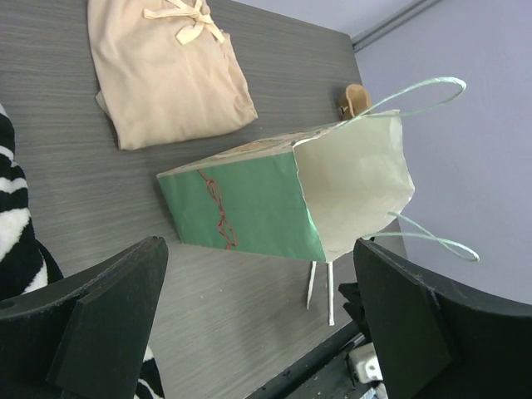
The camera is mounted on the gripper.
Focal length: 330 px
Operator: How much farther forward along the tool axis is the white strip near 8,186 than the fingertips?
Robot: 10.6 cm
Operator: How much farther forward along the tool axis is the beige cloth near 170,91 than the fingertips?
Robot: 35.8 cm
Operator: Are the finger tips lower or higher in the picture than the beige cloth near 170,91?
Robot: lower
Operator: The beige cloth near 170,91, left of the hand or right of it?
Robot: left
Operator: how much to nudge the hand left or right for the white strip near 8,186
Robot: 21.6 cm to the left
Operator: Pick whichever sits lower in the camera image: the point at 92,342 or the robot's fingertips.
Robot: the point at 92,342
